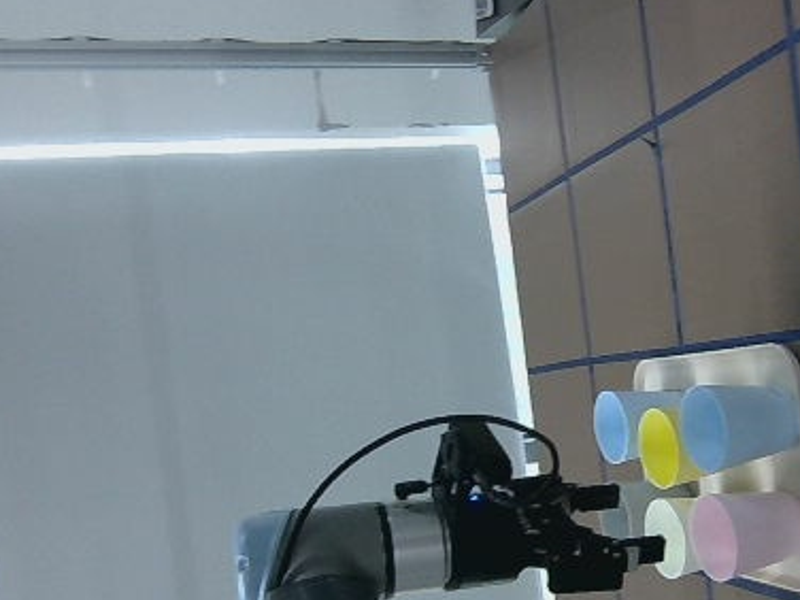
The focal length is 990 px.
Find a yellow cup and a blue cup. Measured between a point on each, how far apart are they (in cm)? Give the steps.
Yellow cup: pixel (667, 464), depth ≈ 94.8 cm
Blue cup: pixel (732, 426), depth ≈ 82.0 cm
Offset across the image ≈ 5.5 cm
Depth offset = 94.8 − 82.0 = 12.8 cm
Distance = √(offset across the image² + depth offset²) = √(5.5² + 12.8²) = 13.9 cm
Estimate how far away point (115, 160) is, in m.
2.323
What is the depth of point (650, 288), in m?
1.090
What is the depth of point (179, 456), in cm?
235.5
